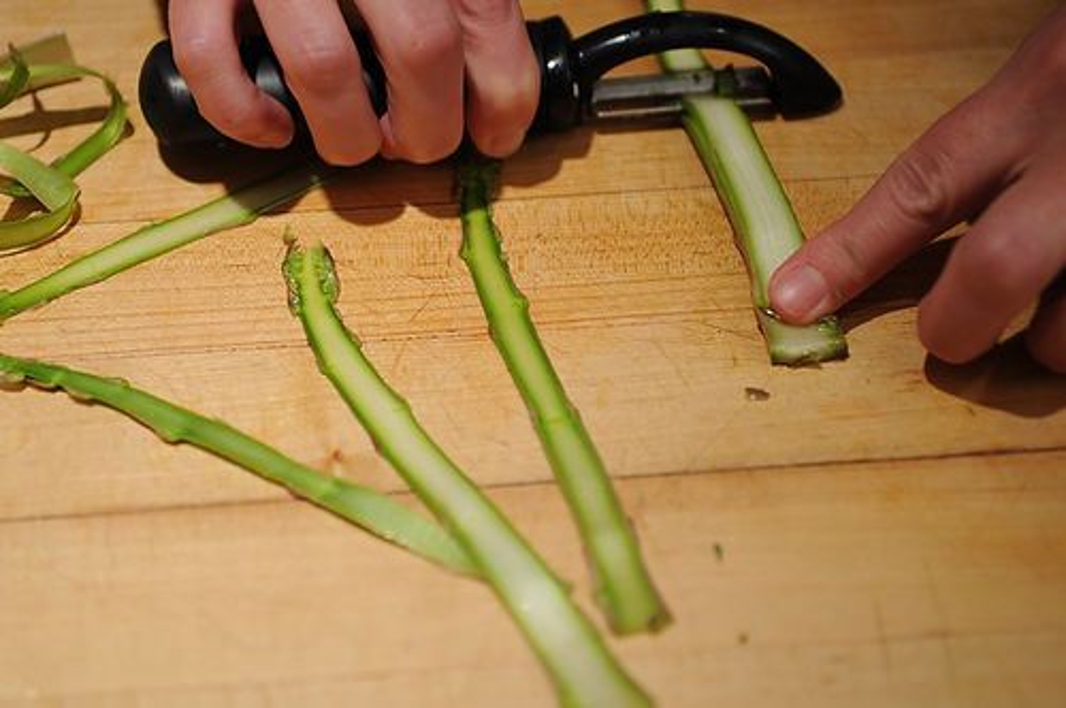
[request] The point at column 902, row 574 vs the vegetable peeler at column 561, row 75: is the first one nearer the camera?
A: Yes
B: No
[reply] A: Yes
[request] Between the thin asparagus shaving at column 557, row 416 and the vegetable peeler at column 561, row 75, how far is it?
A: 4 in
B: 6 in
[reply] A: 4 in
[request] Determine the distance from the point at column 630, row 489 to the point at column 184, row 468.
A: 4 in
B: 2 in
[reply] A: 4 in
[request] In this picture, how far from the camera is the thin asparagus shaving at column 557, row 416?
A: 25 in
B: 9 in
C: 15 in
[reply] C: 15 in
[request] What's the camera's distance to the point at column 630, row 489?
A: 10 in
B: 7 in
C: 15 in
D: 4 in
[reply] C: 15 in
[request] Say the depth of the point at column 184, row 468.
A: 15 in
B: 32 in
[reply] A: 15 in
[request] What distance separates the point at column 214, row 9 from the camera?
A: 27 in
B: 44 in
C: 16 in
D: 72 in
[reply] C: 16 in
